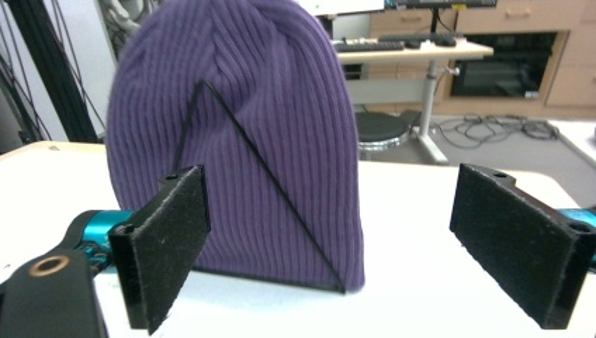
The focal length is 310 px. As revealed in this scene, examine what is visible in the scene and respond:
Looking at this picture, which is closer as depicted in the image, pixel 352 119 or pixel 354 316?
pixel 352 119

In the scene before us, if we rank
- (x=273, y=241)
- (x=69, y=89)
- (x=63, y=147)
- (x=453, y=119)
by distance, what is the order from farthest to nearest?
1. (x=453, y=119)
2. (x=69, y=89)
3. (x=63, y=147)
4. (x=273, y=241)

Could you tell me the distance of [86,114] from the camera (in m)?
1.36

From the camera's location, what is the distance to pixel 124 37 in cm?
254.3

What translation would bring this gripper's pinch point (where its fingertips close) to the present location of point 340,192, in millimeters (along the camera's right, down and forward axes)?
(21, 10, 104)

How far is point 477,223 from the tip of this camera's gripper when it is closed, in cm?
5.1

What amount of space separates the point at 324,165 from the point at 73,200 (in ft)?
1.28

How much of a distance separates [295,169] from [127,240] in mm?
158

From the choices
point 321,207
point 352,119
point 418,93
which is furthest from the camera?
point 418,93

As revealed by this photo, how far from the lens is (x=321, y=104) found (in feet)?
0.62

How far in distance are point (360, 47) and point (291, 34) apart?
141.0cm

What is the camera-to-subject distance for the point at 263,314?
246 millimetres

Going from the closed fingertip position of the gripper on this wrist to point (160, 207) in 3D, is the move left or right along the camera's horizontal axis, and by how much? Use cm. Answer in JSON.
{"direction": "left", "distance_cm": 4.2}

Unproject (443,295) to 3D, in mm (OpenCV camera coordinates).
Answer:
(121, 105, 252)

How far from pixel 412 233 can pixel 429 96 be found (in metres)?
1.72

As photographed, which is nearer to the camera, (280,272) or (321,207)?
(321,207)

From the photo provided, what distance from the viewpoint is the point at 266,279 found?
0.28 metres

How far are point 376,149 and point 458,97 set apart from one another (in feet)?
5.50

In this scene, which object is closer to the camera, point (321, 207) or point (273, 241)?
point (321, 207)

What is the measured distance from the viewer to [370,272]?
0.28 m

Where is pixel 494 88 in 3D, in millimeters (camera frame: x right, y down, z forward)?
(1507, -617, 2330)

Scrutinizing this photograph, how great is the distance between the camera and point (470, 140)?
6.688ft

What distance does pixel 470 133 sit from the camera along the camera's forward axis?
84.46 inches

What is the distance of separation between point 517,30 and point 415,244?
2.43 meters

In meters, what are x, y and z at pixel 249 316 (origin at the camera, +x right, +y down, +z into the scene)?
(-0.039, 0.119, 0.246)

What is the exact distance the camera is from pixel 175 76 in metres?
0.21

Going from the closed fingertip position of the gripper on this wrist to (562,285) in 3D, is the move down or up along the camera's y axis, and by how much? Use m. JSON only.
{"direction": "down", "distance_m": 0.018}
